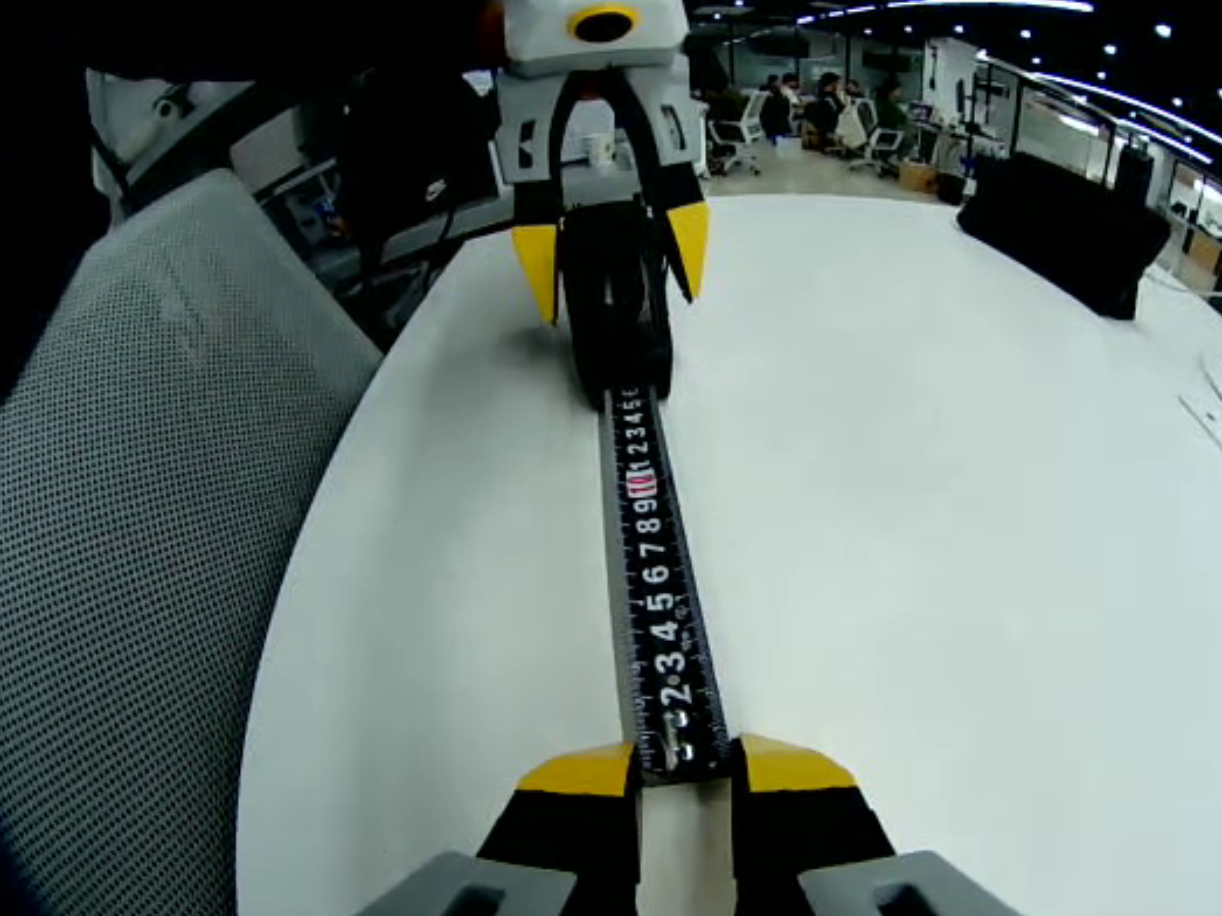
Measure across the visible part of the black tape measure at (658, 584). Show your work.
Actual size: about 2.2 cm
Edges: (622, 592), (693, 577)
Apparent size = sqrt((693 - 622)^2 + (592 - 577)^2) = 73 px
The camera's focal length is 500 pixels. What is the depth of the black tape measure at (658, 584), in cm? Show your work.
Depth = focal length * actual size / apparent size = 500 * 2.2 / 73 = 15.1 cm
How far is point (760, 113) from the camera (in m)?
3.230
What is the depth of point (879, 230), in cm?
41.0
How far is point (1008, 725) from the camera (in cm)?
11.7
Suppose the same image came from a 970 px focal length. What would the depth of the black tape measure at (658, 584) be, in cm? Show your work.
Depth = focal length * actual size / apparent size = 970 * 2.2 / 73 = 29.2 cm
